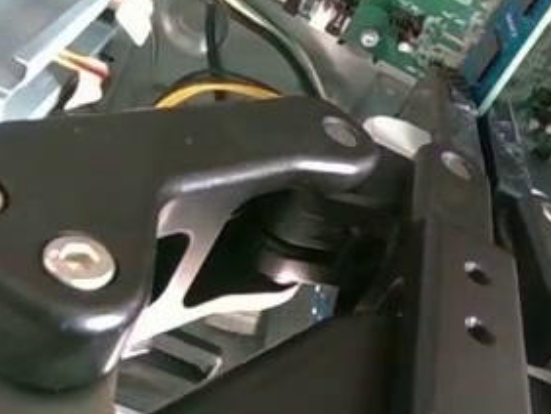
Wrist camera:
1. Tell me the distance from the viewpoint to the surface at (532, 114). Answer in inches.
13.2
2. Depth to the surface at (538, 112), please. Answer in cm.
33.4
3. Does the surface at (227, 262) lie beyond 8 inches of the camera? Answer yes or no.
no
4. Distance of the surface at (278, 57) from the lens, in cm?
35.0
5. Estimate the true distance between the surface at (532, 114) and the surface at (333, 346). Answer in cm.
27.9
